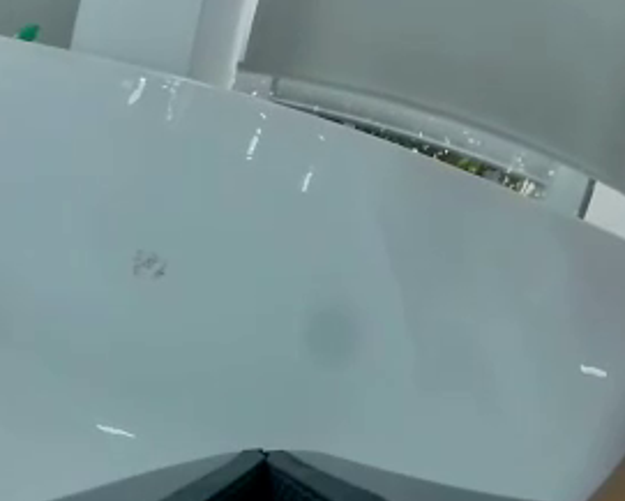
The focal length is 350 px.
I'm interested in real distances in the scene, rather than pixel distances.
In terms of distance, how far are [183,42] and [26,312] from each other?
394 mm

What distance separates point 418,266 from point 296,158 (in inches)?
6.15

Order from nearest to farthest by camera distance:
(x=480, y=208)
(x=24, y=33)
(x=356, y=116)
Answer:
(x=480, y=208) < (x=24, y=33) < (x=356, y=116)

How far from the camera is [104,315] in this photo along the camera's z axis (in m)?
0.35

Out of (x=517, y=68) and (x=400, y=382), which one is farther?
(x=517, y=68)

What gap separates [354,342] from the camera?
344 mm

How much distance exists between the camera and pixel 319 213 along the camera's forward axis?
33.5 cm

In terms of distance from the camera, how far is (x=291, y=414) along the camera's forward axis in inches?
13.95

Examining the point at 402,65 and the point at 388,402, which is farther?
the point at 402,65

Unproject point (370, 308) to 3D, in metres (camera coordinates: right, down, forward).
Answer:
(0.057, 0.056, 0.340)

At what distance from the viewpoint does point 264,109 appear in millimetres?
330

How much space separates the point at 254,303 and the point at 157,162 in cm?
17.8

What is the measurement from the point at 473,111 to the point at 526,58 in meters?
0.14

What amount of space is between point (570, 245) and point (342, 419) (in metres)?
0.30

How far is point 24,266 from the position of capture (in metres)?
0.34

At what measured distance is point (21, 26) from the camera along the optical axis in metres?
0.50

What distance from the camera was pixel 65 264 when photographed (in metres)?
0.34

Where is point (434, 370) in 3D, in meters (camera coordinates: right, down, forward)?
(0.128, 0.121, 0.343)

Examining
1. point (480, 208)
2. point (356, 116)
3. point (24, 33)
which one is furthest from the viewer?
point (356, 116)

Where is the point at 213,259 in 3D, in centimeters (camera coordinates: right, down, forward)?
(-10.0, 0.9, 34.2)

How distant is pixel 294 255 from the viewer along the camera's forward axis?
1.113 ft

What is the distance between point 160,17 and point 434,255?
42.6 cm

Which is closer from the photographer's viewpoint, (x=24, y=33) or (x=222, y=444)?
(x=222, y=444)
